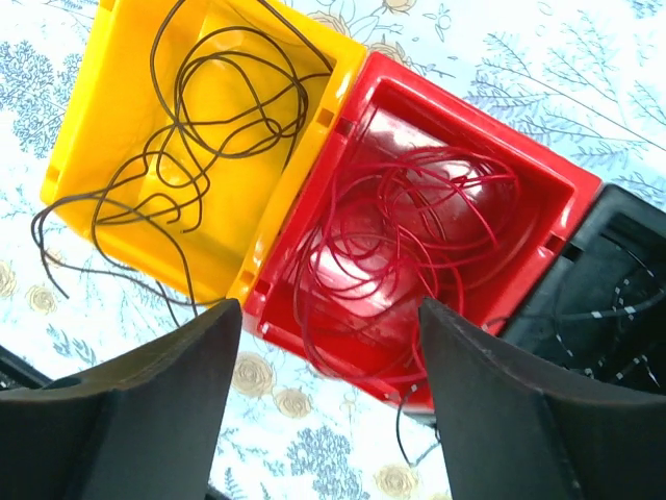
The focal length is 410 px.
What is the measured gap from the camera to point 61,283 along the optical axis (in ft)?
1.03

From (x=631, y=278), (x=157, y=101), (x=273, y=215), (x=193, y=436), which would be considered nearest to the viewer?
(x=193, y=436)

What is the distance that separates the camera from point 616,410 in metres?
0.05

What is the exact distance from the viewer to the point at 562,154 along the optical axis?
0.826ft

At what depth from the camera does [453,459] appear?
110 mm

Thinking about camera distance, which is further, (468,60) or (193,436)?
(468,60)

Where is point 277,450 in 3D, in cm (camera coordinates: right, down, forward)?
(-4.6, 16.0, 33.2)

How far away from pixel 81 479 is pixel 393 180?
220 mm

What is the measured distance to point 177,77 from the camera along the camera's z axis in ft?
0.81

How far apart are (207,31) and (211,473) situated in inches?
13.31

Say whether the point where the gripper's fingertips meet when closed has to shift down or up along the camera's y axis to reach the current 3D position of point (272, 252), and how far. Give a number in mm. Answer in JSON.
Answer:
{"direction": "up", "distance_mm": 20}

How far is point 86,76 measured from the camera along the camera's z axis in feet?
0.63

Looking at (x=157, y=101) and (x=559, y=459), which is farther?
(x=157, y=101)

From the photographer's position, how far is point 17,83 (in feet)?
0.91

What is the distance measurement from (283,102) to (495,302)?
17.2 cm

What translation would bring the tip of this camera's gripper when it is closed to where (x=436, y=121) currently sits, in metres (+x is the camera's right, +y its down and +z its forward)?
(0.050, -0.081, 0.041)

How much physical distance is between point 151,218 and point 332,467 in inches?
9.41

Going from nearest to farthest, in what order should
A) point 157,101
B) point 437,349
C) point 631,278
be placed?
1. point 437,349
2. point 157,101
3. point 631,278

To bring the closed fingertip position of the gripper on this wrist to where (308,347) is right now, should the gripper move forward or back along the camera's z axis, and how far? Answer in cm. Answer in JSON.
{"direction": "forward", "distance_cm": 10.3}

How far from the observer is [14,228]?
306mm

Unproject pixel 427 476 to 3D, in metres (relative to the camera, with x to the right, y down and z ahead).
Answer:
(0.075, 0.177, 0.323)

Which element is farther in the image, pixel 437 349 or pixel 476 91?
pixel 476 91

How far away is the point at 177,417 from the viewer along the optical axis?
0.09 meters

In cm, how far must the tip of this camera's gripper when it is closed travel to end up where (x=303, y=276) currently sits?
13.3

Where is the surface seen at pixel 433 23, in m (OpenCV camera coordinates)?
(0.059, -0.137, 0.241)

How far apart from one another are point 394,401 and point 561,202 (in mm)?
153

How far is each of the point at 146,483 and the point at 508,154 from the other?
0.591ft
